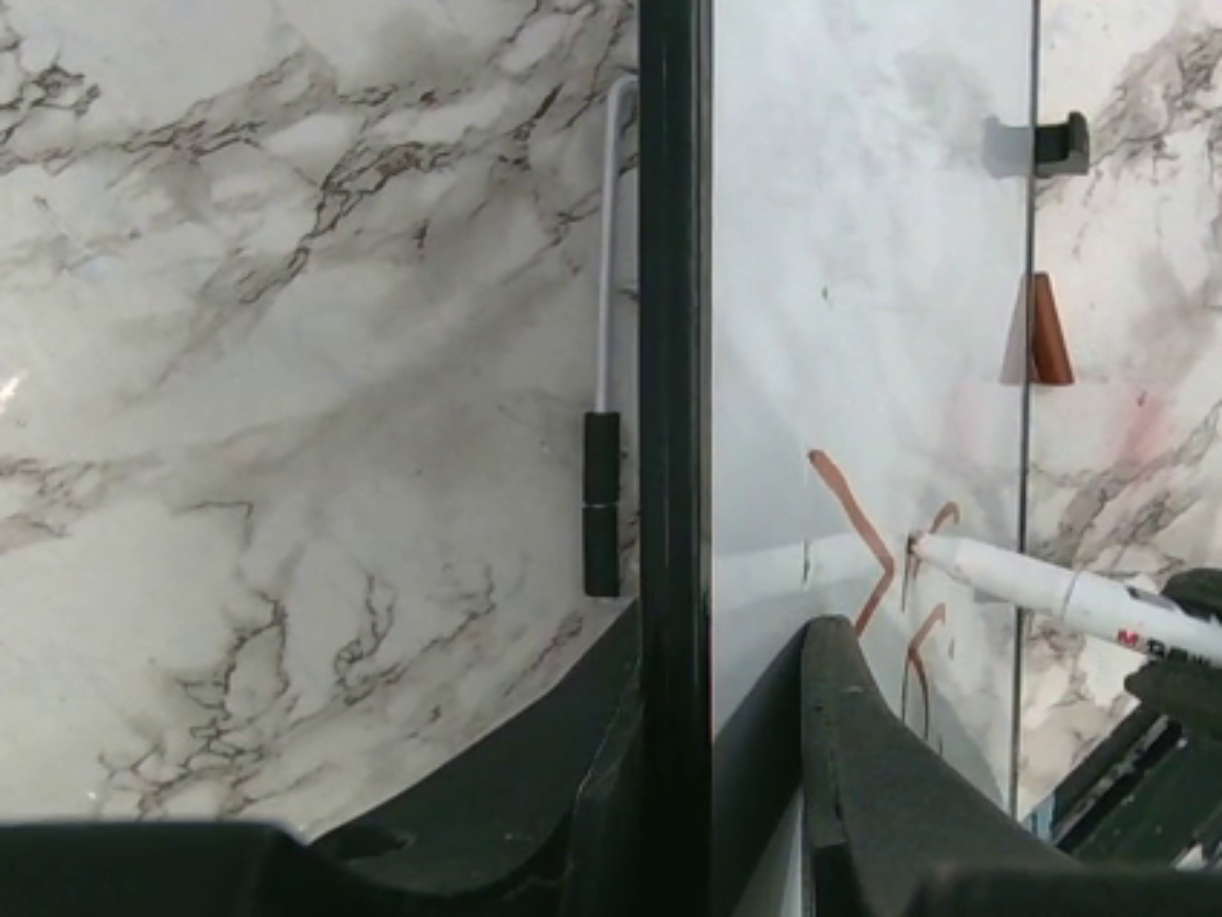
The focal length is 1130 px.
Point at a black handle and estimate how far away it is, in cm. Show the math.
Pixel: (603, 422)
Edge pixels: (602, 413), (602, 595)
Span in the image = 595 - 413 = 182 px
Physical span ≈ 5.3 cm
Distance = focal length * physical span / span in the image = 1130 * 5.3 / 182 = 32.9 cm
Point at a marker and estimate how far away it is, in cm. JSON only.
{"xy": [1090, 604], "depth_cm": 18.7}
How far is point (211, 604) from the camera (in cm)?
28.1
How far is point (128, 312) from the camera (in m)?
0.27
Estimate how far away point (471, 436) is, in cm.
30.9
